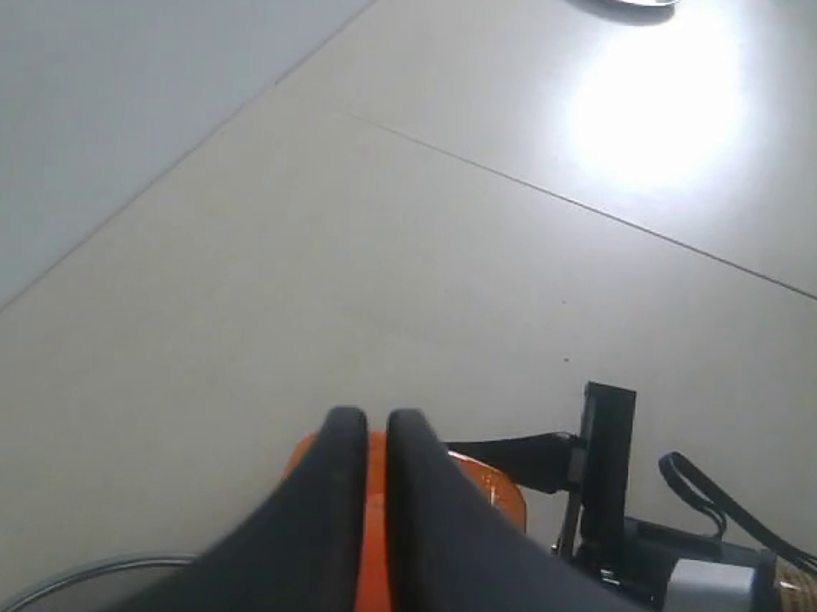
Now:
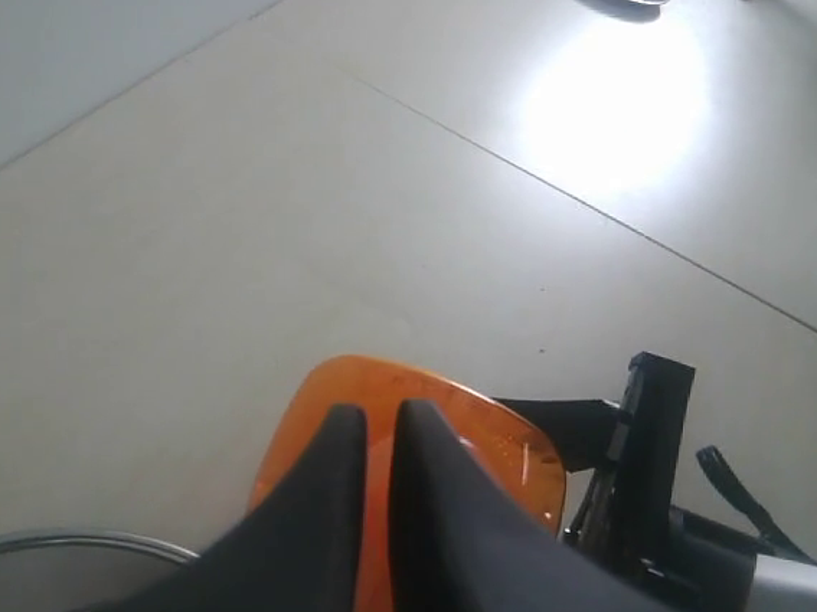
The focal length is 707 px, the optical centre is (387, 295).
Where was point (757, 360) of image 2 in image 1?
[784, 347]
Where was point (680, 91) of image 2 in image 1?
[701, 88]
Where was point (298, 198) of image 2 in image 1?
[333, 244]
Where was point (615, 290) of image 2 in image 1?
[637, 294]
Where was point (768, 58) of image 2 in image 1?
[795, 39]
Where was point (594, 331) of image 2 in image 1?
[616, 336]
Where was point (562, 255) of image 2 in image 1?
[583, 267]
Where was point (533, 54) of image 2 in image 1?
[549, 74]
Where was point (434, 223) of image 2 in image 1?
[458, 252]
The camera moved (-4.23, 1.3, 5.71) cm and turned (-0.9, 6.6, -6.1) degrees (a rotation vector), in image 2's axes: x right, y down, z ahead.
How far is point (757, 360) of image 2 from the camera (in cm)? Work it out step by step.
Match in image 1: (784, 347)
Lens distortion: small
Without the rotation = (784, 347) rotated by (0.9, -6.6, 6.1) degrees = (676, 369)
Parallax in x = 676 − 757 = -81 px
Pixels from centre = 676 − 387 = 289 px
Depth = (focal length × move right − pixels from centre × move ahead) / parallax = (707 × (-4.23) − 289 × 5.71) / (-81) = (-2990.61 − 1650.19) / (-81) = -4640.8 / (-81) = 57.3 cm
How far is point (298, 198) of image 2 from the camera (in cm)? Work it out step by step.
Match in image 1: (333, 244)
Lens distortion: small
Without the rotation = (333, 244) rotated by (0.9, -6.6, 6.1) degrees = (256, 222)
Parallax in x = 256 − 298 = -42 px
Pixels from centre = 256 − 387 = -131 px
Depth = (focal length × move right − pixels from centre × move ahead) / parallax = (707 × (-4.23) − (-131) × 5.71) / (-42) = (-2990.61 − (-748.01)) / (-42) = -2242.6 / (-42) = 53.4 cm
